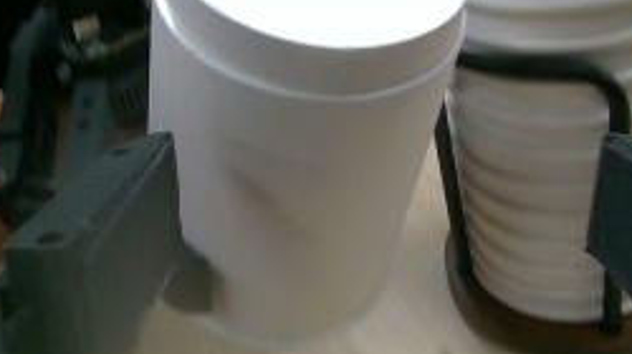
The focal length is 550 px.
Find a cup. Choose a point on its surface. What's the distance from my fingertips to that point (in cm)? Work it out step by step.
Where the fingertips would meet: at (379, 160), depth: about 11.2 cm
Cup: at (307, 102), depth: about 10.1 cm
Ahead = object depth - fingertip depth = 10.1 - 11.2 = -1.1 cm
Right of the fingertips: about -1.4 cm
Down from the fingertips: about -1.1 cm
Distance = sqrt(ahead^2 + right^2 + down^2) = sqrt((-1.1)^2 + (-1.4)^2 + (-1.1)^2) = 2.1 cm
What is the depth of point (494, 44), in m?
0.174
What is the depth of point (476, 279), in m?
0.246
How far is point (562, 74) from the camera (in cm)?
16.6
